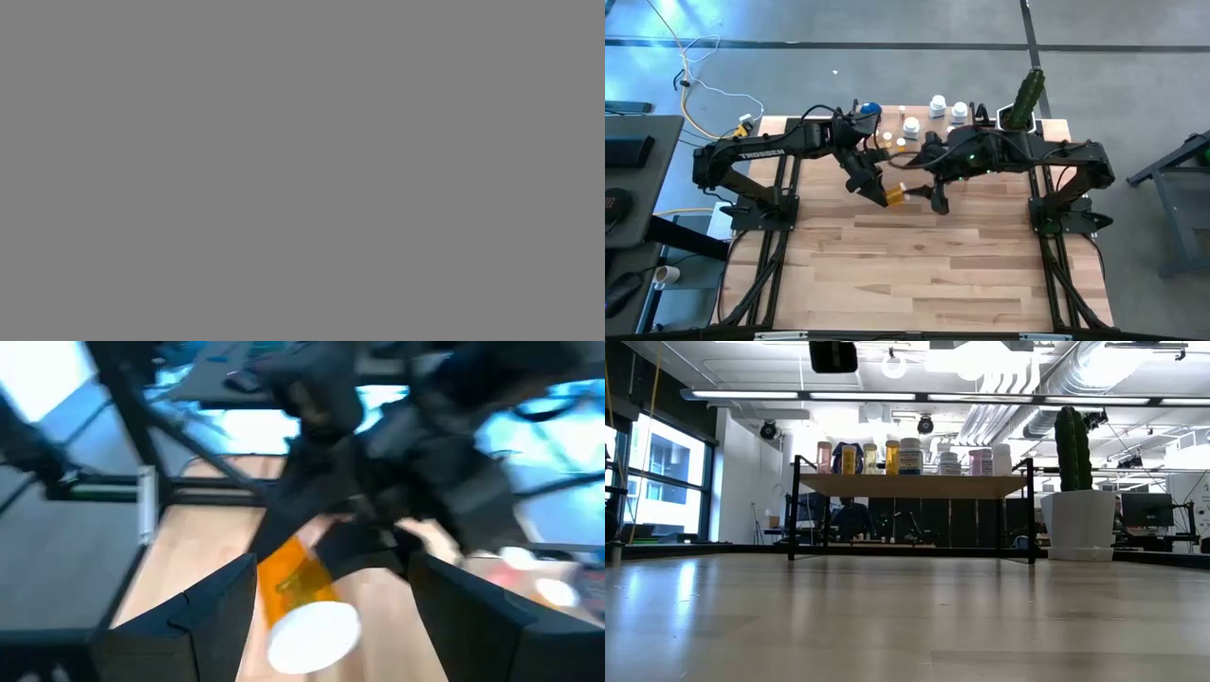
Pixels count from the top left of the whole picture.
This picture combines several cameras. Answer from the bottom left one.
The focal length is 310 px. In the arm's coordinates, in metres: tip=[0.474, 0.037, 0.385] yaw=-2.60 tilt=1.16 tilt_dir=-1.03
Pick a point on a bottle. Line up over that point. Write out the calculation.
Bottle: pixel (300, 599)
Going straight down, the gripper lands at: (331, 634)
Error right in the picture ≈ -0.014 m
Error up in the picture ≈ 0.013 m
Picture right, in the arm's axes = (cos(yaw), sin(yaw)) = (cos(-2.60), sin(-2.60)) = (-0.857, -0.516)
Picture up, in the arm's axes = (-sin(yaw), cos(yaw)) = (0.516, -0.857)
Move = error right · picture right + error up · picture up = -0.014 · (-0.857, -0.516) + 0.013 · (0.516, -0.857) = (0.019, -0.004) m
Target = tip + move = (0.474, 0.037) + (0.019, -0.004) = (0.493, 0.033) m
Distance to move = √(0.019² + (-0.004)²) = 0.019 m
Lined up already (within 0.02 m)? 0.019 < 0.02, so yes
